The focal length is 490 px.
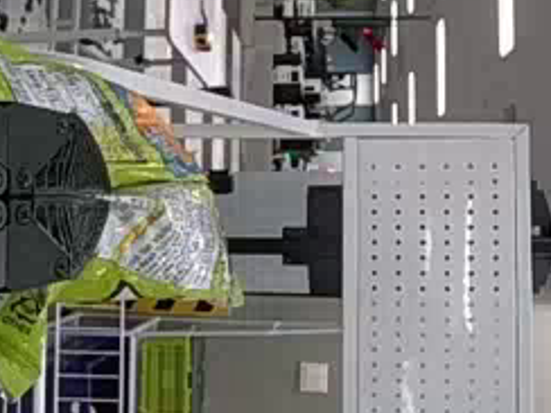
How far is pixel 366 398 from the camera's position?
51.7 cm

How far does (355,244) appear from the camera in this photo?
52.0 centimetres

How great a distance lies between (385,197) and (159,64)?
5.067 ft

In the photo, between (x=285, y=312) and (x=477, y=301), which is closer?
(x=477, y=301)

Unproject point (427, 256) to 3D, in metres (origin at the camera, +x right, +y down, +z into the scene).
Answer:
(0.159, 0.052, 0.512)

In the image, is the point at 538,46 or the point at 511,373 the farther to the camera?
the point at 538,46

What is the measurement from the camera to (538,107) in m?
3.44

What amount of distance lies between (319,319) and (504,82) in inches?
115.89

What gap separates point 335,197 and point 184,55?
0.64 m

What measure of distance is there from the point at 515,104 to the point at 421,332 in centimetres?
383.0

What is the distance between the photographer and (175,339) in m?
1.87

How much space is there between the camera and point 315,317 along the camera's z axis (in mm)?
2208

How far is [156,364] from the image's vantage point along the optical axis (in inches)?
73.55

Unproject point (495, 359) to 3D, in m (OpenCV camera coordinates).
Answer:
(0.227, 0.158, 0.506)

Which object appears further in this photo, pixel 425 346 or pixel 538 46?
pixel 538 46

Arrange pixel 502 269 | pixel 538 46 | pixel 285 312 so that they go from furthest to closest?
1. pixel 538 46
2. pixel 285 312
3. pixel 502 269

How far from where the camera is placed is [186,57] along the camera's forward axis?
1.51 metres

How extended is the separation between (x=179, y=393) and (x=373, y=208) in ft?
5.21

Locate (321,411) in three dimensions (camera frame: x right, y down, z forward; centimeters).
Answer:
(20.0, 89.2, 213.5)

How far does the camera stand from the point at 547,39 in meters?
3.32

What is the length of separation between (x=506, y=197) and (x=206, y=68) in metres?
1.39

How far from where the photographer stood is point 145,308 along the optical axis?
2.19 metres

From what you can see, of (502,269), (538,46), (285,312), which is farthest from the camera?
(538,46)
